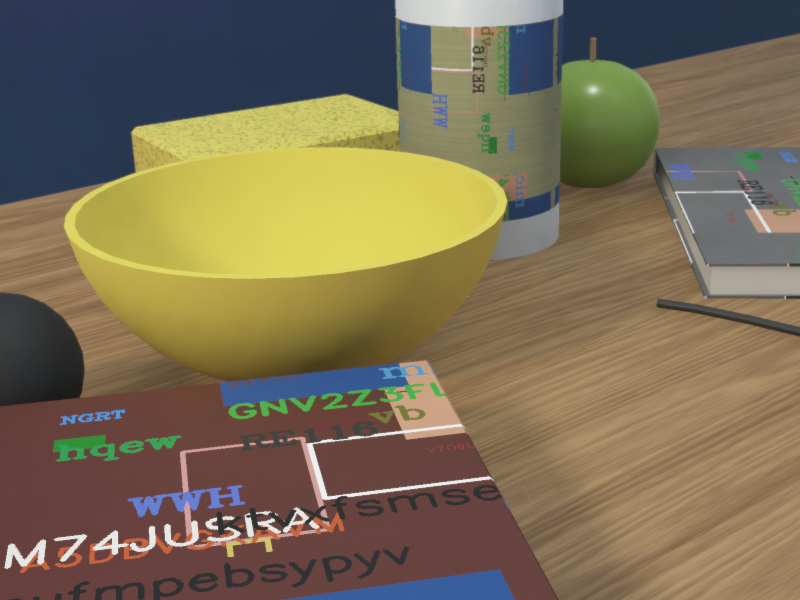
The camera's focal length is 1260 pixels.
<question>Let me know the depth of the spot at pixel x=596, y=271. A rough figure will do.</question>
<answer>Maybe 46 centimeters.</answer>
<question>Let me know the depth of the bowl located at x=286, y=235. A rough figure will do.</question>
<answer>Maybe 44 centimeters.</answer>
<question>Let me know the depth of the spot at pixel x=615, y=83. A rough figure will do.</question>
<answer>Maybe 53 centimeters.</answer>
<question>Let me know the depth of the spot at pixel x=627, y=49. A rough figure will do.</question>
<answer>Maybe 112 centimeters.</answer>
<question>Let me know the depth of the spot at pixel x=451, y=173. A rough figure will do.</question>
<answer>Maybe 42 centimeters.</answer>
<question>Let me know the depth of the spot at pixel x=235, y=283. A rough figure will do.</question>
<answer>Maybe 32 centimeters.</answer>
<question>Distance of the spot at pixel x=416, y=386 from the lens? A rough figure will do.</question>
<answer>Close to 31 centimeters.</answer>
